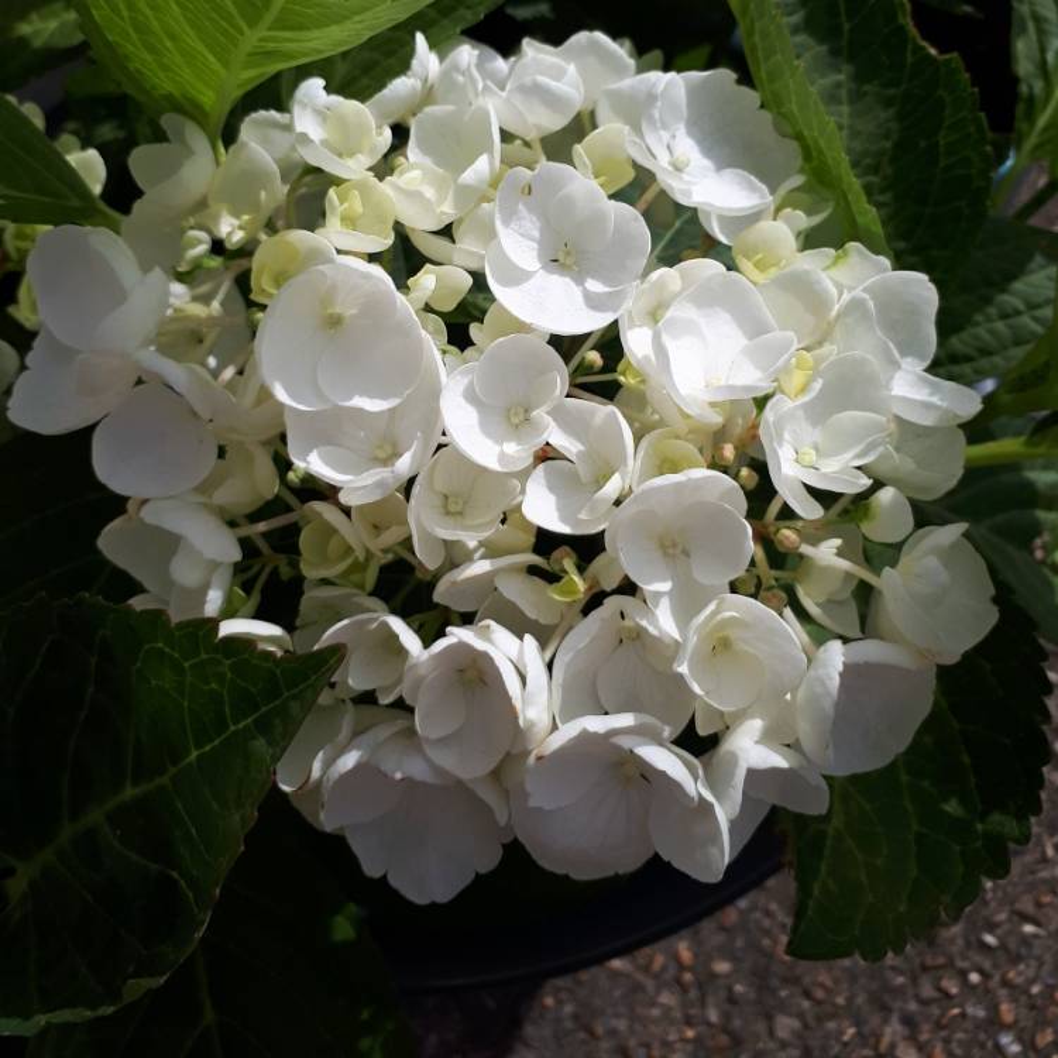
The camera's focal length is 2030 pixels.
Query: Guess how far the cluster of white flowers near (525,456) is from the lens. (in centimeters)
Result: The depth is 34.2 cm.
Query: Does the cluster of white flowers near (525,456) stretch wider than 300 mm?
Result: No
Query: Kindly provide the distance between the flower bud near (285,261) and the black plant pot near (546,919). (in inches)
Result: That's roughly 8.5 in.
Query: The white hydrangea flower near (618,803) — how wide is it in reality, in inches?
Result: It measures about 1.4 in.
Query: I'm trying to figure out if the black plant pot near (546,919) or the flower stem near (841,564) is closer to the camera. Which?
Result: The flower stem.
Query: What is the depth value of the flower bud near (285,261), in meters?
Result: The camera is 0.354 m from the flower bud near (285,261).
